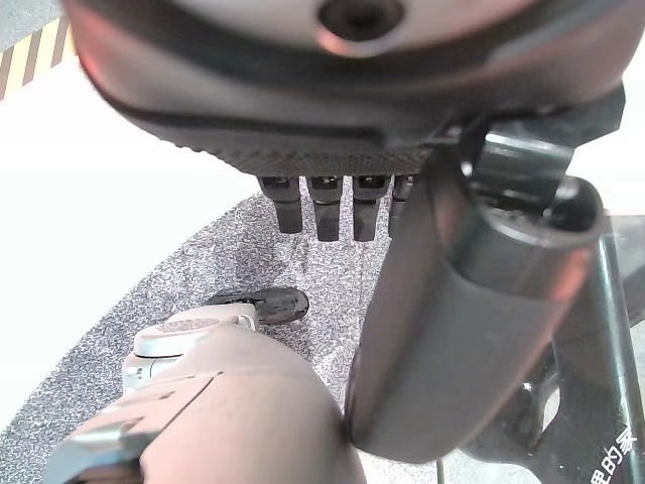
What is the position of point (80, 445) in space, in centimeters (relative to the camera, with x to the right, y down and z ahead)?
(-7.2, 5.4, 8.5)

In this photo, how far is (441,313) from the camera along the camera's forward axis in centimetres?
6.5

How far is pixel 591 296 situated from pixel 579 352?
0.065 metres

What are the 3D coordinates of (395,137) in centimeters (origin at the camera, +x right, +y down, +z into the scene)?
(1.1, -2.3, 6.2)

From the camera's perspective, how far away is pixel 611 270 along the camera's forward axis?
13.15 inches

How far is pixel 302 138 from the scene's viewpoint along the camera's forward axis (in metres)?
0.064

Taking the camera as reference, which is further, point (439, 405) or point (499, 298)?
point (439, 405)

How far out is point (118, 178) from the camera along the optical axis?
54.3 centimetres

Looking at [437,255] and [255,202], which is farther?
[255,202]

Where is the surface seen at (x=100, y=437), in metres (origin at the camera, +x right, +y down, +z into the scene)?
(-0.069, 0.053, 0.087)

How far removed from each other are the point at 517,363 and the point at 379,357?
0.033m

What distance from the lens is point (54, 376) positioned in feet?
1.656

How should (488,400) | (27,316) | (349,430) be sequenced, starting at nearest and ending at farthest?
1. (488,400)
2. (349,430)
3. (27,316)

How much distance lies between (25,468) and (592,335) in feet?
2.790

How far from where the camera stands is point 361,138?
0.062 meters

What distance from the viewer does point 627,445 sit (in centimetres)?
31.6

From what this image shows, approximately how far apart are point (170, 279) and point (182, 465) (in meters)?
0.539

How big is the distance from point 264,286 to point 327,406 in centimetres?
47.0

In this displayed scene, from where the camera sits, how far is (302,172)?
90mm

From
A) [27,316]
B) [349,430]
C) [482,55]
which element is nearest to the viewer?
[482,55]

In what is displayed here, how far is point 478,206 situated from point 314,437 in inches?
3.80

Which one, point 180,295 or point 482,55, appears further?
point 180,295

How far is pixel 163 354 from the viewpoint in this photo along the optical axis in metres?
0.271
